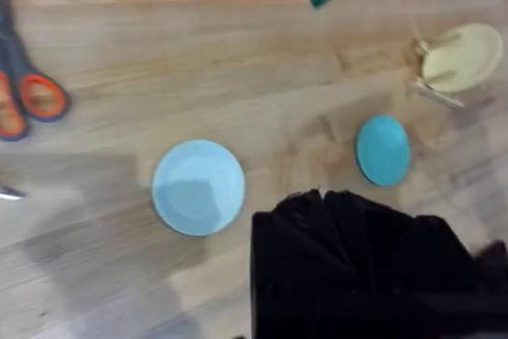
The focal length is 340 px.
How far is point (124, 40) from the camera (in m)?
0.391
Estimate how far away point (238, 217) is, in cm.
43.8
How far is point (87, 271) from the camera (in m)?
0.358
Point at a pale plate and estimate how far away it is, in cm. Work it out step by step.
Position in the image: (198, 186)
Edges: (198, 139), (198, 235)
Span in pixels = 235 − 139 = 96 px
Physical span ≈ 11.5 cm
Depth = focal length × physical span / span in pixels = 340 × 11.5 / 96 = 40.7 cm
